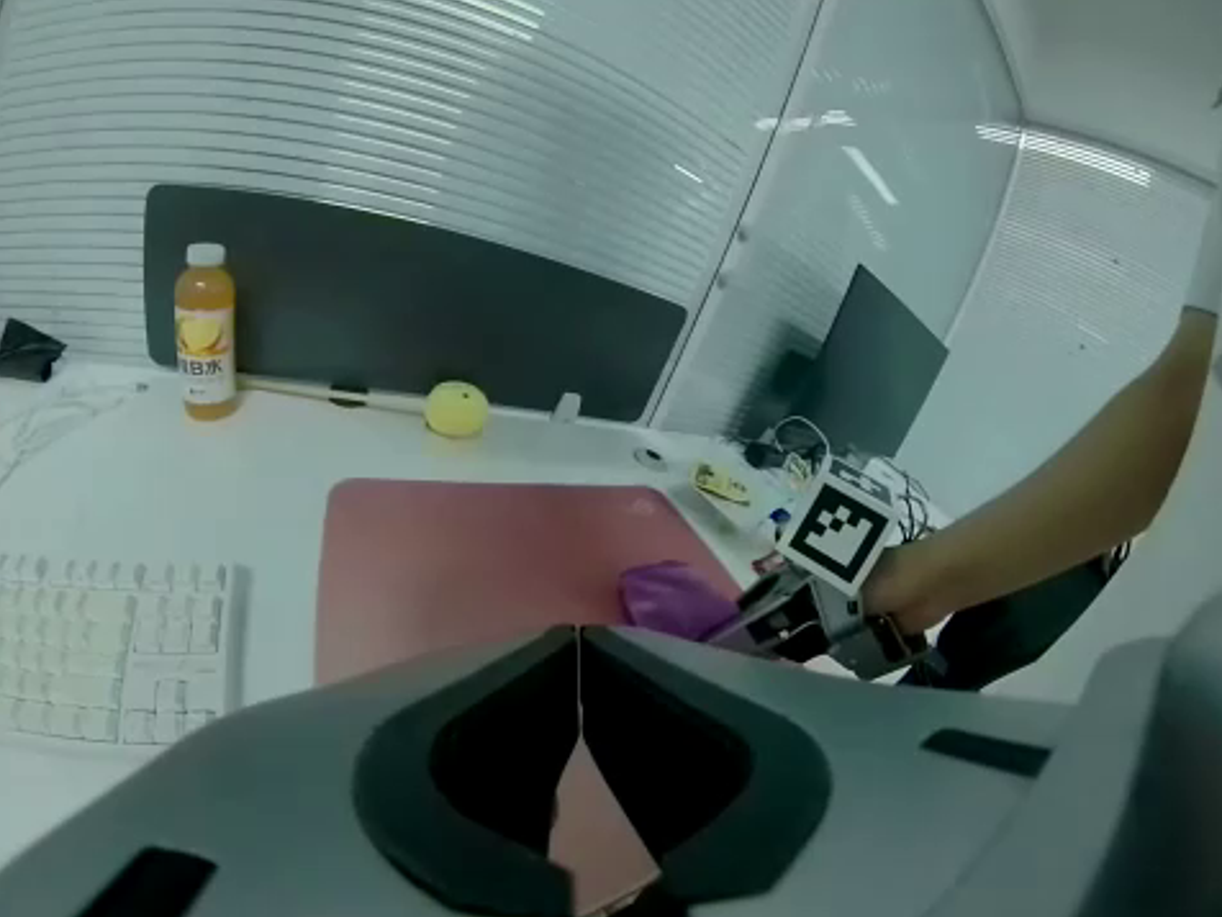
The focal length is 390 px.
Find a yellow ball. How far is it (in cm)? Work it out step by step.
Position in the image: (458, 412)
Edge pixels: (424, 410), (489, 410)
Apparent size = 489 - 424 = 65 px
Real size ≈ 8.4 cm
Depth = focal length · real size / apparent size = 390 · 8.4 / 65 = 50.4 cm
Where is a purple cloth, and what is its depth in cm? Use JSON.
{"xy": [668, 599], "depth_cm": 35.0}
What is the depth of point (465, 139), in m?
0.406
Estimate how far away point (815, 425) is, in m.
0.766
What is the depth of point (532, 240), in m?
0.510
